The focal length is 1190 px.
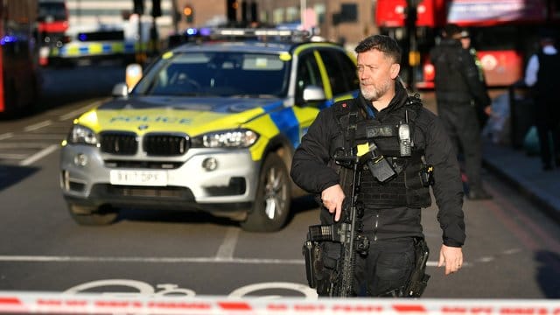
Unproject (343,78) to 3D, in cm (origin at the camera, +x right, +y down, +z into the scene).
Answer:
(65, -81, 1216)

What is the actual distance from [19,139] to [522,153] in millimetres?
9208

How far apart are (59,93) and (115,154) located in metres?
33.6

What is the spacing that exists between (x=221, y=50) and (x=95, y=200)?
2.21 m

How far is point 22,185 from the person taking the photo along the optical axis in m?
14.2

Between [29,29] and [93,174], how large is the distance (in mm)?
20341

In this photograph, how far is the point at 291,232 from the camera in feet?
34.2

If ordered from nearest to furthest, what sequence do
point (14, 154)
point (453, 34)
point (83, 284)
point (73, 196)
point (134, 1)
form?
1. point (83, 284)
2. point (73, 196)
3. point (453, 34)
4. point (14, 154)
5. point (134, 1)

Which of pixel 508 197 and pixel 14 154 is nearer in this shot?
pixel 508 197

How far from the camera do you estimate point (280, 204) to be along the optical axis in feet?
34.2

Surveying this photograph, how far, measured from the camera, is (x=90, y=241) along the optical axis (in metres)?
9.98

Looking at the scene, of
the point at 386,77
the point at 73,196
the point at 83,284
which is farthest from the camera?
the point at 73,196

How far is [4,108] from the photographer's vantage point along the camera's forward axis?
25.3m

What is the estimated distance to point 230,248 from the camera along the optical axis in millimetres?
9617

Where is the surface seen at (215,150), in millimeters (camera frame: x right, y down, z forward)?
(-527, -54, 9766)

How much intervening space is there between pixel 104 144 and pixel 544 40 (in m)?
6.40

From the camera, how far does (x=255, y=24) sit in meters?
22.3

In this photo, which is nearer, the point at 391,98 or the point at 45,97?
the point at 391,98

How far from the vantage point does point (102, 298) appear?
3.11 metres

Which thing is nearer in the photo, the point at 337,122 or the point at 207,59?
the point at 337,122

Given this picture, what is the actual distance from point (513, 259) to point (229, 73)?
342 centimetres

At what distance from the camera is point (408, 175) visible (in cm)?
484

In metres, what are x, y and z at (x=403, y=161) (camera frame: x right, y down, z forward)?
(0.50, 0.02, 4.86)
